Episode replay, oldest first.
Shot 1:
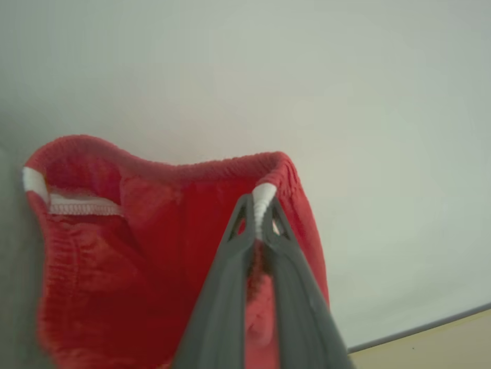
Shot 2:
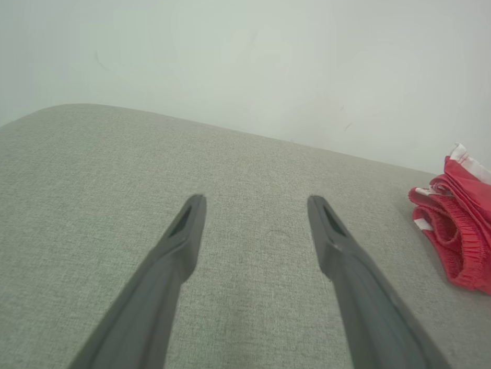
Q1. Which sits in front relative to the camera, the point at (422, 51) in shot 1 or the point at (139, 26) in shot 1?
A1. the point at (139, 26) in shot 1

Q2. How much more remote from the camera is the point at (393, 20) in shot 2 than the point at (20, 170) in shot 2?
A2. ~26 cm

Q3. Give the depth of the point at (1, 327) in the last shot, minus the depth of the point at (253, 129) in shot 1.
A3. -17 cm

